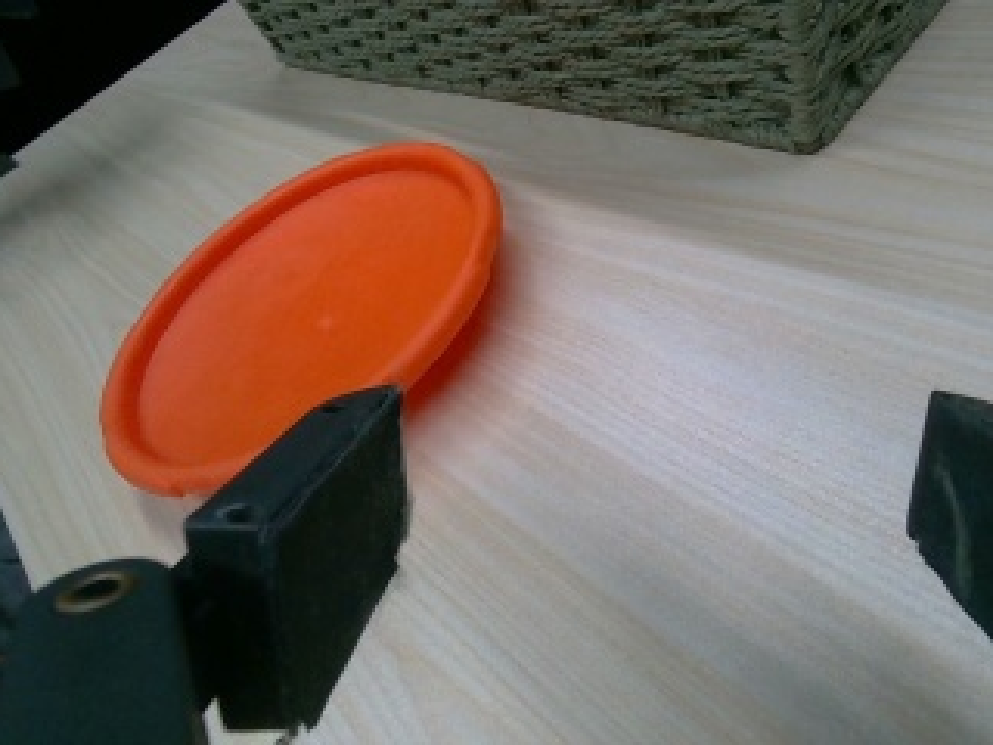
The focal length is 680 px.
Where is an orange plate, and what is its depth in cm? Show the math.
Pixel: (311, 308)
Edge pixels: (104, 414), (498, 204)
Size in the image = √((498 − 104)² + (414 − 204)²) = 446 px
Actual size ≈ 14.9 cm
Depth = focal length × actual size / size in the image = 680 × 14.9 / 446 = 22.7 cm
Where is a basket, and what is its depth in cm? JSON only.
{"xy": [746, 69], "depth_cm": 20.2}
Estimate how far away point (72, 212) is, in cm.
41.5
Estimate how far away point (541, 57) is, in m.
0.260
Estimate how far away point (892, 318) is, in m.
0.166
